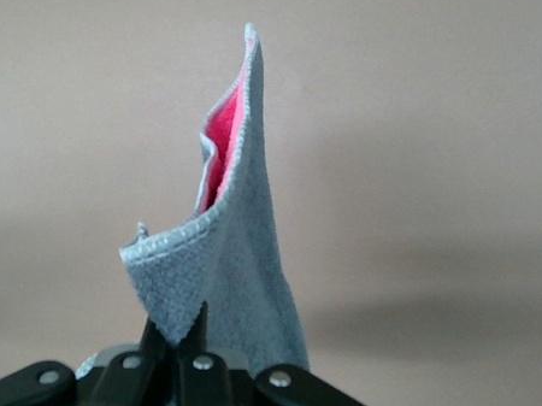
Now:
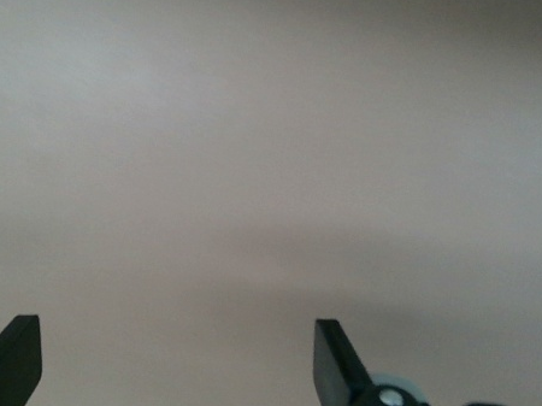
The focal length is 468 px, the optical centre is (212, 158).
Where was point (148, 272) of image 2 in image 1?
[458, 181]
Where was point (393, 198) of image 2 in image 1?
out of view
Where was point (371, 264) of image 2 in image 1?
out of view
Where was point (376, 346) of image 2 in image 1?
out of view
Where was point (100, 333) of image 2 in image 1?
[419, 258]
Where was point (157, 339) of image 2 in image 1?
[487, 250]
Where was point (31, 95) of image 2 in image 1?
[284, 36]
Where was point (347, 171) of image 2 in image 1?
out of view
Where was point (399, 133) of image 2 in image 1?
out of view
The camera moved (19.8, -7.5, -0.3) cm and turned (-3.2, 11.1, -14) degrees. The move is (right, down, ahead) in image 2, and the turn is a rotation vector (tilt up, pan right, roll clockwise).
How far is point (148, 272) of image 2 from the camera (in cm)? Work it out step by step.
Match in image 1: (458, 181)
Lens distortion: small
With the camera's turn undone = (458, 181) rotated by (3.2, -11.1, 14) degrees = (343, 198)
Parallax in x = 343 − 148 = 195 px
Pixels from centre = 343 − 212 = 131 px
Depth = (focal length × move right − pixels from centre × move ahead) ÷ parallax = (468 × 19.8 − 131 × (-0.3)) ÷ 195 = (9266.4 − (-39.3)) ÷ 195 = 9305.7 ÷ 195 = 47.7 cm
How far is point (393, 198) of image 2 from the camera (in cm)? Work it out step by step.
Match in image 1: out of view, so can't triangulate
Estimated depth ≈ 44.9 cm
